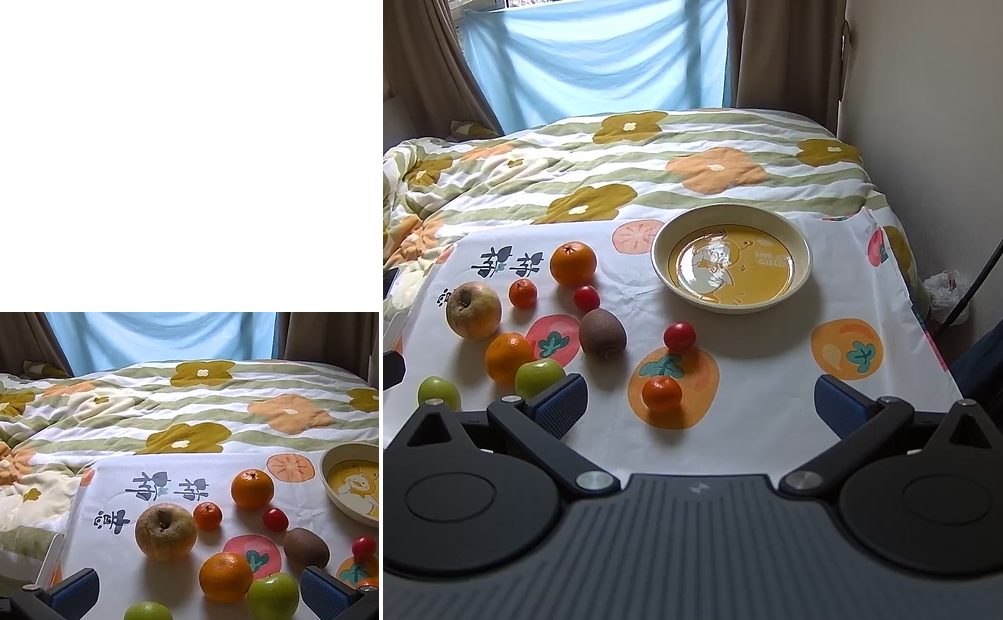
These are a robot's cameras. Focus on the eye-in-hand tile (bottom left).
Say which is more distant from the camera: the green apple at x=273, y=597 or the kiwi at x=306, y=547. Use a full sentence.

Of the pair the green apple at x=273, y=597 and the kiwi at x=306, y=547, the one farther out is the kiwi.

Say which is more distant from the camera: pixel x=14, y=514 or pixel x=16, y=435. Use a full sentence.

Of the pair pixel x=14, y=514 and pixel x=16, y=435, the one farther out is pixel x=16, y=435.

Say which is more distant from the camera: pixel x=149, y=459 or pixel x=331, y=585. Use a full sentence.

Of the pair pixel x=149, y=459 and pixel x=331, y=585, the one farther out is pixel x=149, y=459.

